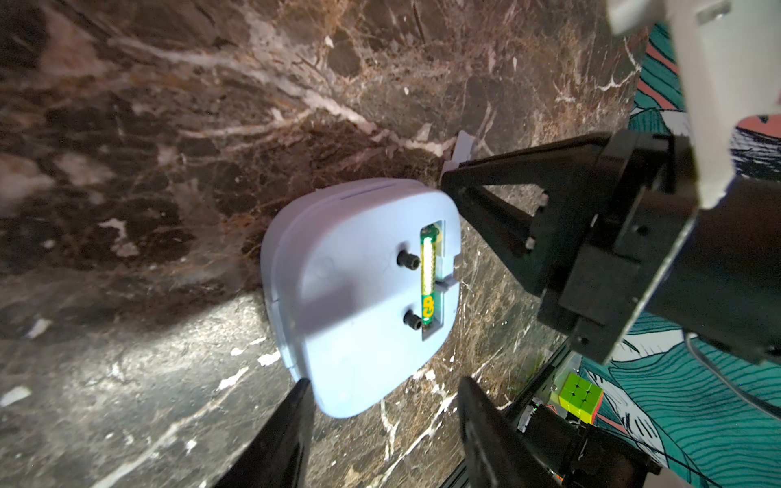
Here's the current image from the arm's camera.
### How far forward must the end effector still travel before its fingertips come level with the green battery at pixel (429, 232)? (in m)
0.052

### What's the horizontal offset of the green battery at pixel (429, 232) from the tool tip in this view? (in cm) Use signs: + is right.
2.1

